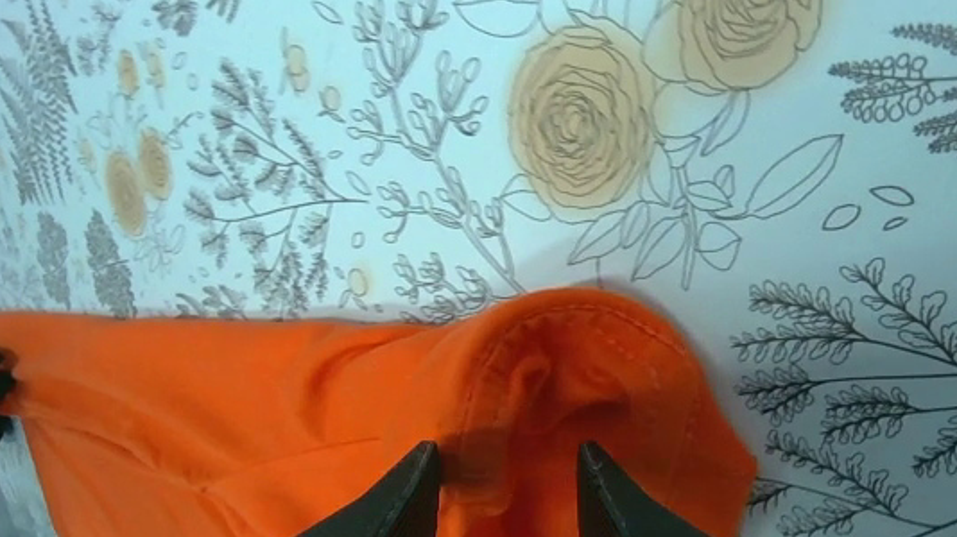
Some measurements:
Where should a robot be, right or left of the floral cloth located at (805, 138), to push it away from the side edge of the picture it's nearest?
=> right
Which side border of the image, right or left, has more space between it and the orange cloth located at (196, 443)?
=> right
